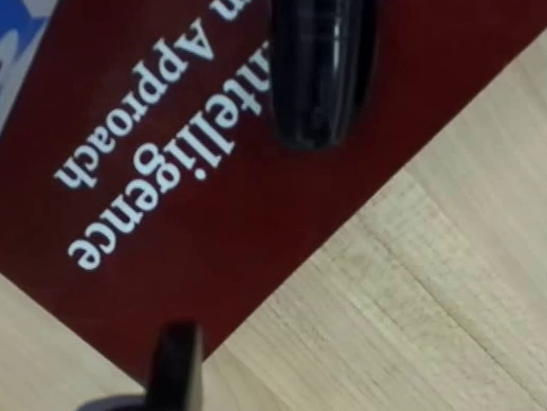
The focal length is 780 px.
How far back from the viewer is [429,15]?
0.200 meters

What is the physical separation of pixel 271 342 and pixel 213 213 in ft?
0.223

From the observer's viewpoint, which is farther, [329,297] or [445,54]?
[329,297]

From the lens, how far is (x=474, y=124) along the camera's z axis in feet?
0.803

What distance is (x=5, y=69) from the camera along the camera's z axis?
0.595 ft

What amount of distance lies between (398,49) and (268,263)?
0.066 metres

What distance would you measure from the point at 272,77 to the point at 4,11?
0.061 metres

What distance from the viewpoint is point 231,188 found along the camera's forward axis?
21.0 cm

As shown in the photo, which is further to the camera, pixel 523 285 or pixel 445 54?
pixel 523 285

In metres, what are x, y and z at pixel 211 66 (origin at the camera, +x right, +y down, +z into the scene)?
(-0.016, -0.035, 0.202)

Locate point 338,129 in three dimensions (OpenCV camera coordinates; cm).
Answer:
(1.5, -1.8, 18.8)

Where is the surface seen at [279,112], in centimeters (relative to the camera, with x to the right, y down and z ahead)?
(0.1, -2.2, 18.9)

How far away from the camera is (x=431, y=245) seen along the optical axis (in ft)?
0.834

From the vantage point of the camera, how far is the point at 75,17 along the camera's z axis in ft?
0.652

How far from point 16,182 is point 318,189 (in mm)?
81

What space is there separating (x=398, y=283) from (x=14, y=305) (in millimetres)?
127

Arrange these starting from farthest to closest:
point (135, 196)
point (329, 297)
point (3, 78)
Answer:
point (329, 297) → point (135, 196) → point (3, 78)

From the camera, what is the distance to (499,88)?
0.242 metres

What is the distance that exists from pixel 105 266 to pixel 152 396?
96 mm

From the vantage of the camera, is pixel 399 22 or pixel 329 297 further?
pixel 329 297

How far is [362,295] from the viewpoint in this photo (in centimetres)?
25.8

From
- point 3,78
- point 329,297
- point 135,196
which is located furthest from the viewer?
point 329,297

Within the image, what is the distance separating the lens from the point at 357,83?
0.189m
